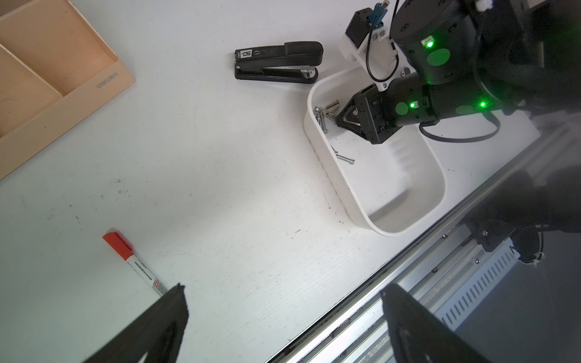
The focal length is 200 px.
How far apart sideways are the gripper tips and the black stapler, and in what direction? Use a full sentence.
Compared with the fingertips, the black stapler sits off to the side by 0.7 in to the left.

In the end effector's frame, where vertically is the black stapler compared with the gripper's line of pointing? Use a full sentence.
The end-effector-frame vertical offset from the gripper line to the black stapler comes out to 3.9 in up.

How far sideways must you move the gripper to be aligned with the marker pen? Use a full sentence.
The horizontal offset in the image from the tool tip to the marker pen is 7.9 in to the left.

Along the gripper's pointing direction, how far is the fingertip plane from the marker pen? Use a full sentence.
The forward offset of the marker pen from the gripper's fingertips along the gripper's axis is 5.2 in.

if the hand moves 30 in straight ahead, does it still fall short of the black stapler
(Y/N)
N

